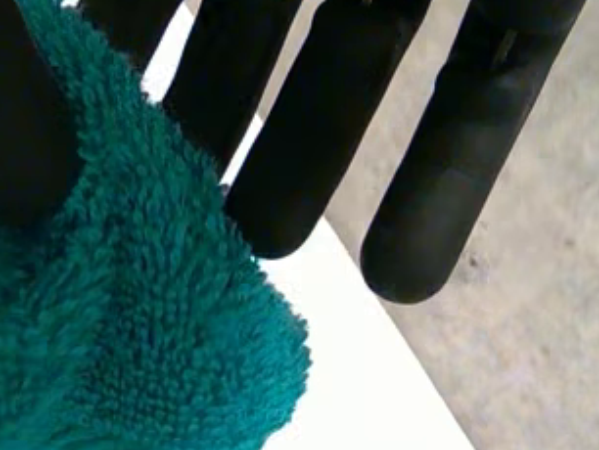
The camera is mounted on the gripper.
* **distance camera to pixel 488,274:** 605 millimetres
* **pixel 353,300 observed depth:** 597 millimetres
* **pixel 488,288 distance from pixel 494,317:** 22 millimetres
* **3D dist pixel 525,225 to pixel 488,274:** 44 millimetres
